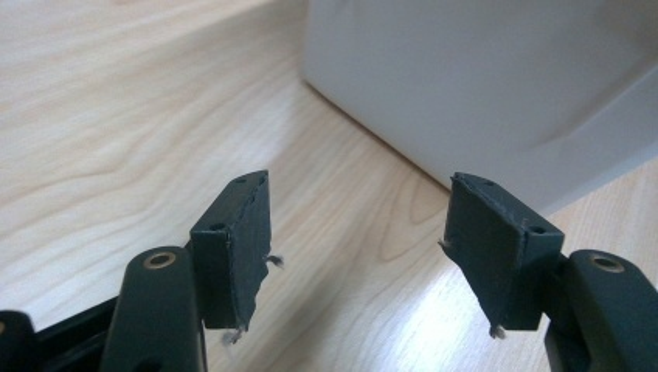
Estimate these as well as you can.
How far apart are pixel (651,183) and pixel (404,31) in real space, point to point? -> 221 mm
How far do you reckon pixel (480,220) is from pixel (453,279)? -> 83 mm
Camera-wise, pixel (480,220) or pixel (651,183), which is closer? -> pixel (480,220)
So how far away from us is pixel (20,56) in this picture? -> 175 mm
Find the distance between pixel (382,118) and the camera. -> 180 mm
